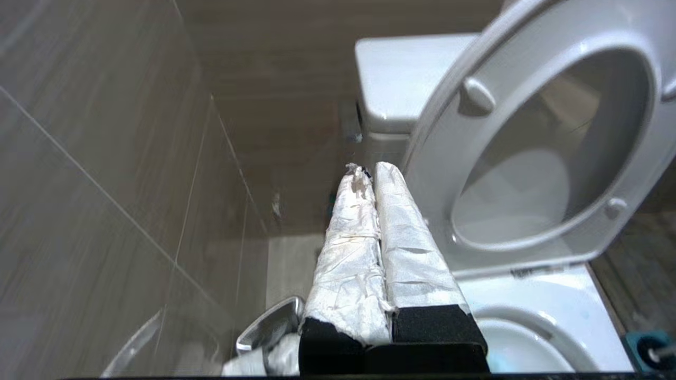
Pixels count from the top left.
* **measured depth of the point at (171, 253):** 46.8 centimeters
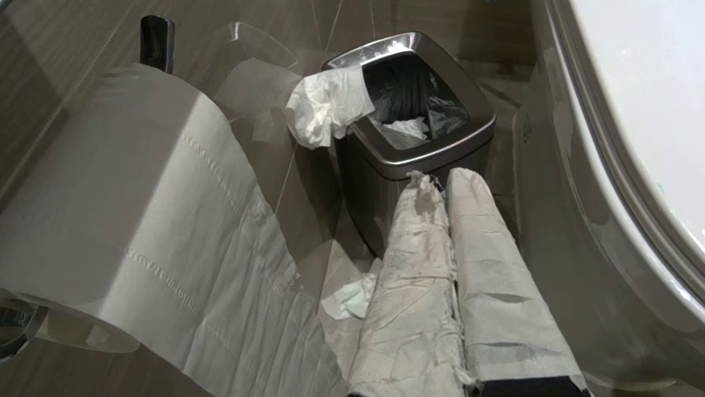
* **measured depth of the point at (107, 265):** 17.5 centimeters
